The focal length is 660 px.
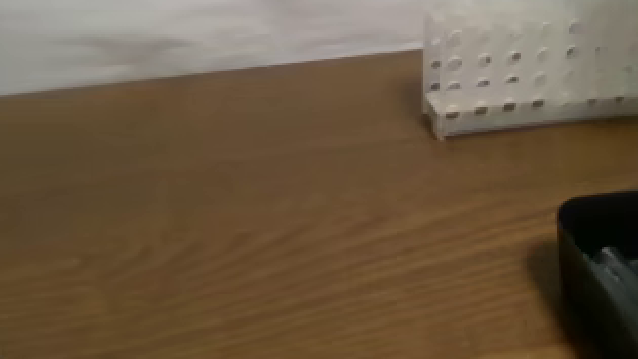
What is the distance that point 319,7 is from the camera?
0.611 meters

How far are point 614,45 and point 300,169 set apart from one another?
24.5 cm

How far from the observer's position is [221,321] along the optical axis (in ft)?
1.151

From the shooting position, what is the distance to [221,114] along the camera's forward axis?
550mm

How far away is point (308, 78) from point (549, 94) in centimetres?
21.5

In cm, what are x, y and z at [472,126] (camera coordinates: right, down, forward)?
(11.7, -4.0, 49.6)

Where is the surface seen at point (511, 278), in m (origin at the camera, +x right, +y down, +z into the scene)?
(0.106, 0.054, 0.365)

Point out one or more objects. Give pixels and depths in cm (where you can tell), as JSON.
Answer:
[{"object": "tray", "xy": [598, 248]}, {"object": "rack", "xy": [549, 65], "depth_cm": 47.4}]

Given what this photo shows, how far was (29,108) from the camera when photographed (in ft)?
1.915

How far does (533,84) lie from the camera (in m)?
0.481

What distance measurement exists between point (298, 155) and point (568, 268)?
8.61 inches

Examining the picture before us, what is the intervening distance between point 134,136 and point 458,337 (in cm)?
31.4

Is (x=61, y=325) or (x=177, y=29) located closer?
(x=61, y=325)

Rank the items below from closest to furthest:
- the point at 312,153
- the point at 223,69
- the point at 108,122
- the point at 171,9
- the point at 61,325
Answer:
1. the point at 61,325
2. the point at 312,153
3. the point at 108,122
4. the point at 171,9
5. the point at 223,69

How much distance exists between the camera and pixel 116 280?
0.383 metres

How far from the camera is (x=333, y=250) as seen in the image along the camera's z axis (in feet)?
1.293

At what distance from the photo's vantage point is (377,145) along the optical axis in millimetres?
493

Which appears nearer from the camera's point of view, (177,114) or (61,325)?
(61,325)
